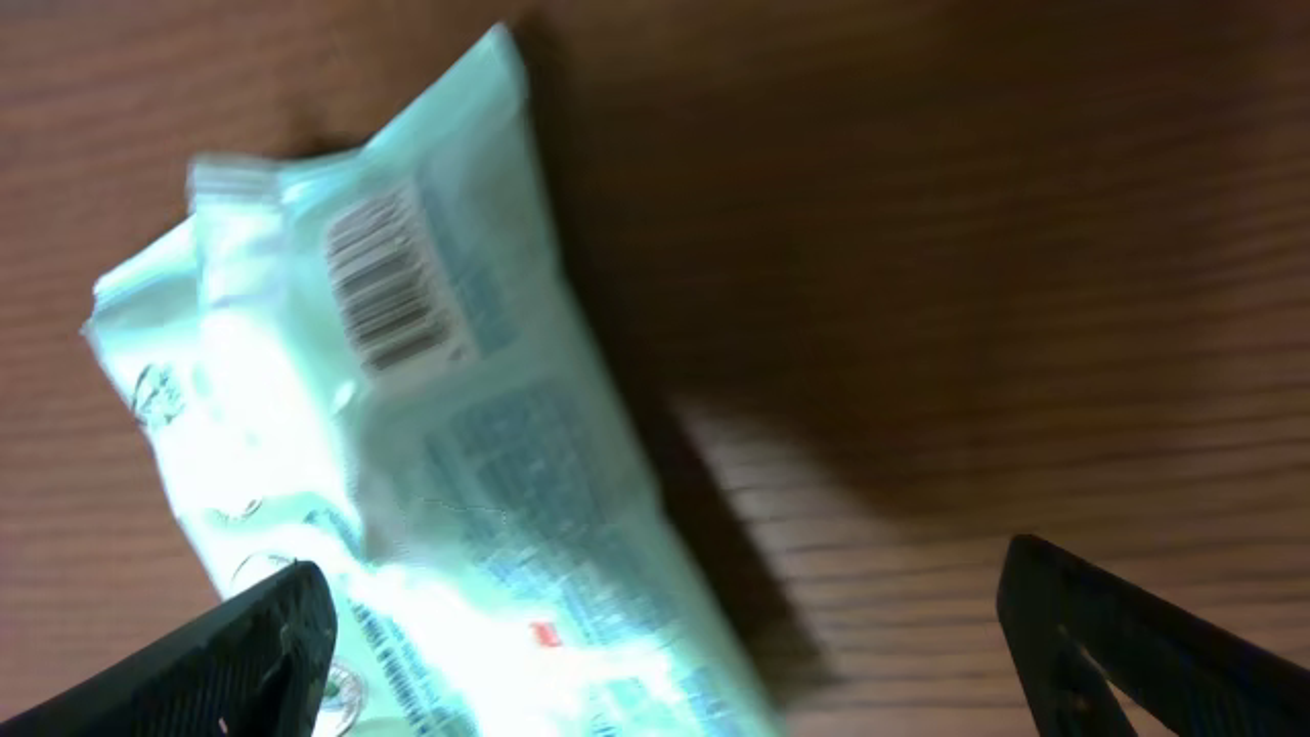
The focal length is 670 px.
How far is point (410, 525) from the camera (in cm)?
9.4
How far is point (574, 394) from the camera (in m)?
0.094
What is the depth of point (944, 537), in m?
0.111
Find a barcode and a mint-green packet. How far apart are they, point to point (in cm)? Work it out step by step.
Barcode: pixel (379, 248), depth ≈ 9.1 cm
Mint-green packet: pixel (338, 336), depth ≈ 9.1 cm
Difference across the image ≈ 1.3 cm
Depth difference = 9.1 - 9.1 = 0.0 cm
Straight-line distance = sqrt(difference across the image^2 + depth difference^2) = sqrt(1.3^2 + 0.0^2) = 1.3 cm
